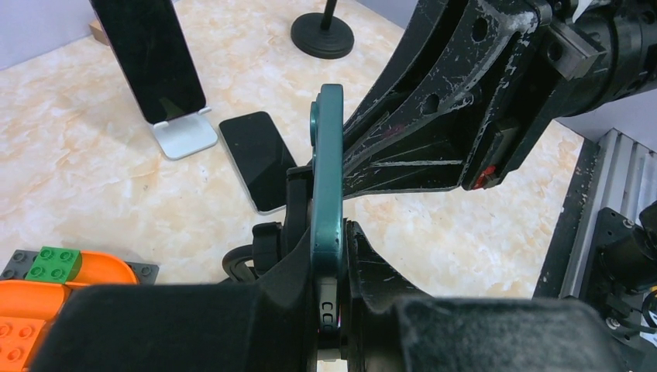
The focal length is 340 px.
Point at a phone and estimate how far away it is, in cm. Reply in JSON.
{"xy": [140, 23], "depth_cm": 33.3}
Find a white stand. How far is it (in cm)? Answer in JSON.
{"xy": [185, 135], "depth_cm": 42.2}
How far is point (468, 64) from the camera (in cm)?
12.2
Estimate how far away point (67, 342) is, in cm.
3.0
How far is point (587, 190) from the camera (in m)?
0.538
